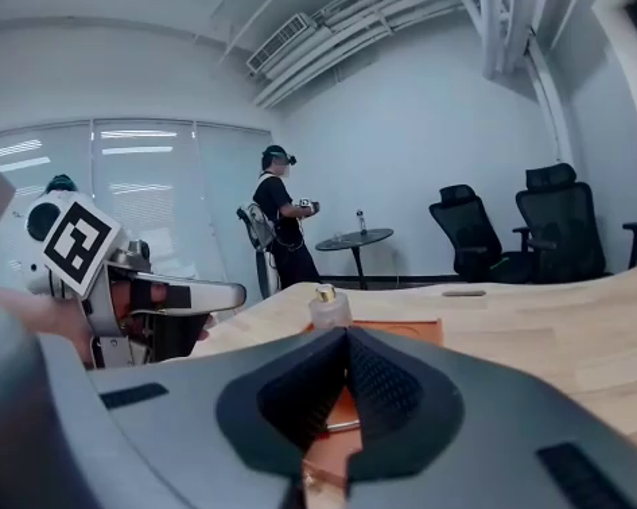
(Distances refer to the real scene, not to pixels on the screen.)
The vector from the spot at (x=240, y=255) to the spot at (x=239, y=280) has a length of 0.3 metres.
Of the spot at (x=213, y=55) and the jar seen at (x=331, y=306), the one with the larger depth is the spot at (x=213, y=55).
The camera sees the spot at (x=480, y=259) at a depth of 1.0 metres.
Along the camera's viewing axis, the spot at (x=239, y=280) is 2.3 metres out.
